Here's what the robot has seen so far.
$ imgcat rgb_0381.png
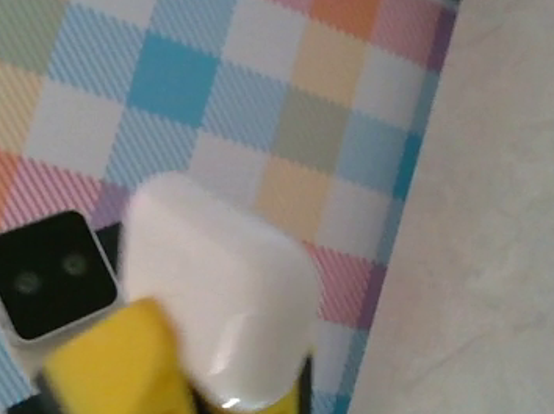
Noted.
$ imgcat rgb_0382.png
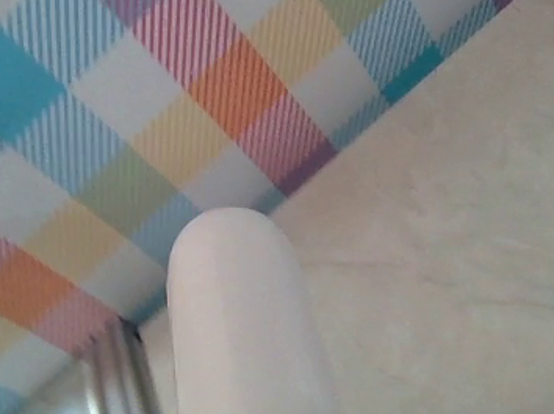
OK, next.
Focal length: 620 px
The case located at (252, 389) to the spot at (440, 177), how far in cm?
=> My estimate is 55.3 cm.
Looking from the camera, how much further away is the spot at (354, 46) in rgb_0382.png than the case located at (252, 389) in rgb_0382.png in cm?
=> Something like 65.5 cm.
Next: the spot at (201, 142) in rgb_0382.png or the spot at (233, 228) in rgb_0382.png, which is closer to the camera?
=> The spot at (233, 228) in rgb_0382.png.
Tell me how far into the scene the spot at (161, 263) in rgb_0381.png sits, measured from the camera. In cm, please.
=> Approximately 14.1 cm.
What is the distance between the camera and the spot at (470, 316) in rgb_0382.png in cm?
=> Roughly 48.8 cm from the viewpoint.
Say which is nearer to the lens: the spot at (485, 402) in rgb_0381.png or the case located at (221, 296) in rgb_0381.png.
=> Going with the case located at (221, 296) in rgb_0381.png.
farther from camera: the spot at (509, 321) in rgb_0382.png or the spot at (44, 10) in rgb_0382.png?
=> My answer is the spot at (44, 10) in rgb_0382.png.
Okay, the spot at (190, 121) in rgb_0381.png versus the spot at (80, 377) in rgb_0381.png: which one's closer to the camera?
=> Closer: the spot at (80, 377) in rgb_0381.png
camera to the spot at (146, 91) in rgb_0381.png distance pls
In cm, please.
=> The spot at (146, 91) in rgb_0381.png sits about 68.4 cm away.
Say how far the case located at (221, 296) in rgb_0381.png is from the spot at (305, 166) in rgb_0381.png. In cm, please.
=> Straight line: 63.0 cm.
